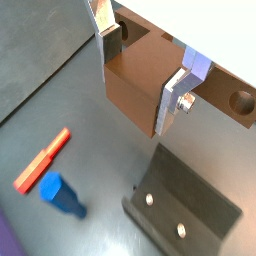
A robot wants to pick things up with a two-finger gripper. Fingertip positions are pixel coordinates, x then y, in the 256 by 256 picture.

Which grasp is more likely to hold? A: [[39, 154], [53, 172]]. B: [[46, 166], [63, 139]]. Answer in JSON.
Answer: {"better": "A", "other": "too_narrow"}

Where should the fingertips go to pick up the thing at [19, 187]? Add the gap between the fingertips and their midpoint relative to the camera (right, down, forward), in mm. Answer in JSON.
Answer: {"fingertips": [[48, 142], [62, 162]], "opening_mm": 44, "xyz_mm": [-123, 31, 275]}

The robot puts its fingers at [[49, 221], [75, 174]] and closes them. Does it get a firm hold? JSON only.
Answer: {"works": true}

